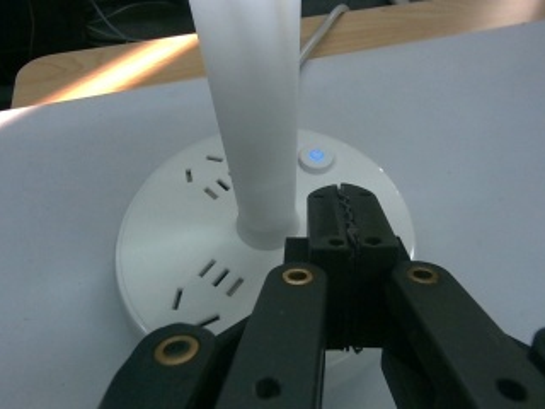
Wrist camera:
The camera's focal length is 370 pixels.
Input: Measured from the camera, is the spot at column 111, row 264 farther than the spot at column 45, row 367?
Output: Yes
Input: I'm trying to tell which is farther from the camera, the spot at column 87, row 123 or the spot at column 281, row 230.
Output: It would be the spot at column 87, row 123.
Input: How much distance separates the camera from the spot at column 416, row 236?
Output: Close to 17.4 cm.
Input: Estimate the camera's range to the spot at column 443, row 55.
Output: I'd estimate 26.4 cm.
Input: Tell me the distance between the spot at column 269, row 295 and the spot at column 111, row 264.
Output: Close to 13.1 cm.
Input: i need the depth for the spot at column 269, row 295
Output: Roughly 6.7 cm.
